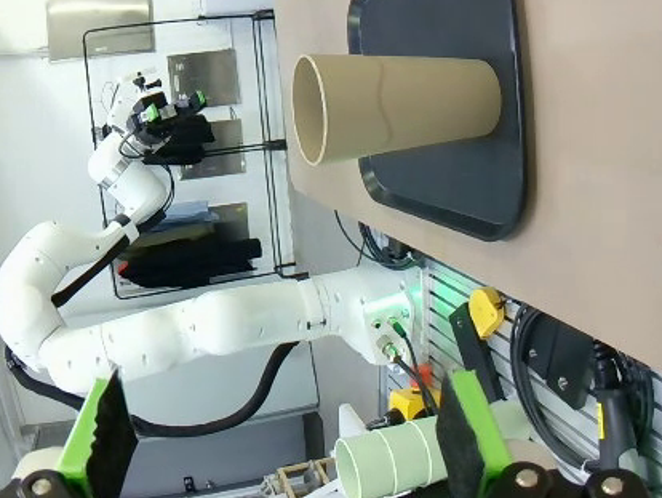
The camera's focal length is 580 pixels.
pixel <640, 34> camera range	0.304 metres.
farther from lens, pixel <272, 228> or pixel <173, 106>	Pixel <272, 228>.
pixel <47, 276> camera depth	0.944 metres.
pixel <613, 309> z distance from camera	0.370 metres.
